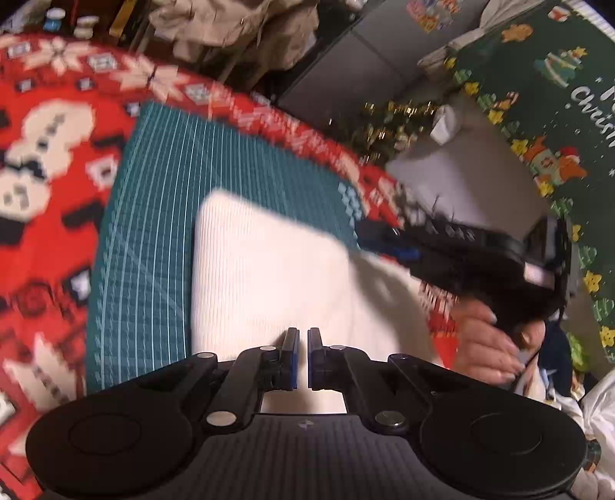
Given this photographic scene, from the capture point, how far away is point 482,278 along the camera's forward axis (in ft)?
0.582

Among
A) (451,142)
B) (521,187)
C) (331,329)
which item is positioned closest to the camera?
(331,329)

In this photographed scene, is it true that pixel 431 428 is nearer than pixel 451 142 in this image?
Yes

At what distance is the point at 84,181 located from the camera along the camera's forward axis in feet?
0.486

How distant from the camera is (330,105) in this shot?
1.444m

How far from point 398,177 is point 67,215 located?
1.529 meters

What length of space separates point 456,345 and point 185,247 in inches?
16.43

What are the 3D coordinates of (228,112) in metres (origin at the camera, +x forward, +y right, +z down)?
(0.294, -0.092, -0.185)

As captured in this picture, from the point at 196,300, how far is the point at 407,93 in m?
1.694

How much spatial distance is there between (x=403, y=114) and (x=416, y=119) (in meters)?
0.075

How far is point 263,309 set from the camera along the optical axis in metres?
0.169

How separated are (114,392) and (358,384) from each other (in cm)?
7.0

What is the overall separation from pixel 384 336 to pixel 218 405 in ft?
0.716

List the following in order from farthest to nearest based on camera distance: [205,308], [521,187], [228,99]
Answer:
[521,187] > [228,99] > [205,308]

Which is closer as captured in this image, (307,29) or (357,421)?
(357,421)

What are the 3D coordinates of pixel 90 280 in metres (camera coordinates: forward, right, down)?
(0.132, -0.126, 0.007)

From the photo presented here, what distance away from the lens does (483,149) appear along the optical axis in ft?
3.428

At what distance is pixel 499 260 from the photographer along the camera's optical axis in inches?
6.20

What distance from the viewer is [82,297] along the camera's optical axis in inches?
4.93

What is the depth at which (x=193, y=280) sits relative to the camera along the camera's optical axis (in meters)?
0.160

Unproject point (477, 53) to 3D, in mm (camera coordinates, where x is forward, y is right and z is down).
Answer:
(846, 779, -984)

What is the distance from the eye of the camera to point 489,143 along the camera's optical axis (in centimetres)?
101.9
